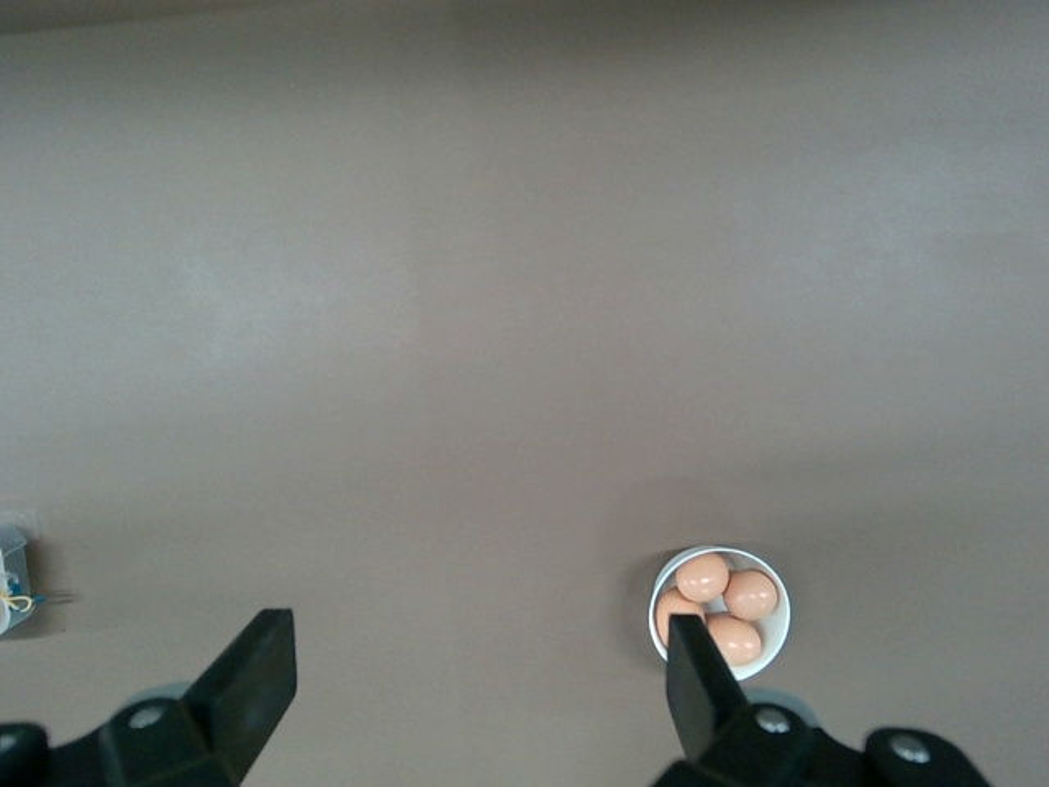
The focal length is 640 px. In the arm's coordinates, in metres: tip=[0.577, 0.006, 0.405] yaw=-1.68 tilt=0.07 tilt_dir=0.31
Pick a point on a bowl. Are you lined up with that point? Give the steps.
Bowl: at (720, 610)
Going straight down, the gripper lands at: (525, 441)
Error right in the image: about 0.164 m
Error up in the image: about -0.145 m
Image right, in the arm's axes = (cos(yaw), sin(yaw)) = (cos(-1.68), sin(-1.68)) = (-0.109, -0.994)
Image up, in the arm's axes = (-sin(yaw), cos(yaw)) = (0.994, -0.109)
Move = error right * image right + error up * image up = 0.164 * (-0.109, -0.994) + (-0.145) * (0.994, -0.109) = (-0.162, -0.147) m
New position = tip + move = (0.577, 0.006) + (-0.162, -0.147) = (0.415, -0.141) m
Length of the move = sqrt((-0.162)^2 + (-0.147)^2) = 0.219 m
Lined up (within 0.02 m)? 0.219 >= 0.02, so no
